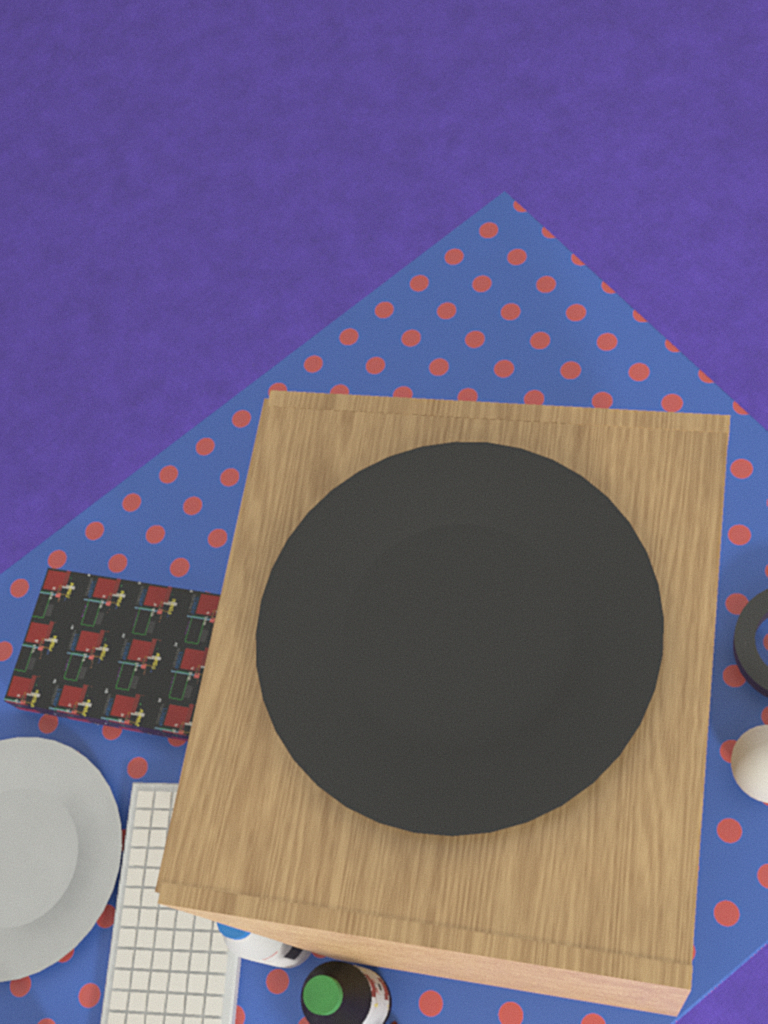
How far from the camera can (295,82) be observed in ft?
9.176

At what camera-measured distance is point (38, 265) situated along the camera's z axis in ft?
8.966

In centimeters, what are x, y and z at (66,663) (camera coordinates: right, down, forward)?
(-33.5, 16.0, 132.5)

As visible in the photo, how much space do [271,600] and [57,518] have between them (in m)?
1.756

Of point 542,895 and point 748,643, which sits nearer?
point 542,895

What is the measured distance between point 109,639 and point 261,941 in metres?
0.391

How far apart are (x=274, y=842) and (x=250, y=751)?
59 millimetres

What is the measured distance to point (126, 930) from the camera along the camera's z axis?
1219mm

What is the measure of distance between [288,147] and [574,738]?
221.6 centimetres

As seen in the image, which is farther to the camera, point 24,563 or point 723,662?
point 24,563

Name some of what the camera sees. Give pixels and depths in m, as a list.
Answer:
- bottle (345, 995): 1.045 m
- book (115, 653): 1.318 m

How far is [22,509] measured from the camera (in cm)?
249.3

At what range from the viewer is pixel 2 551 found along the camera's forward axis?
8.084ft

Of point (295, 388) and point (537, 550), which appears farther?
point (295, 388)

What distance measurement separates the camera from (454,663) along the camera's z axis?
2.557 feet

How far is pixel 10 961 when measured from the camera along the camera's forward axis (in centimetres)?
123.3

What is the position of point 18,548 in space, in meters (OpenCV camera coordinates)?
(-0.717, 0.072, 2.460)

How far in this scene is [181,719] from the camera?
1.274 metres
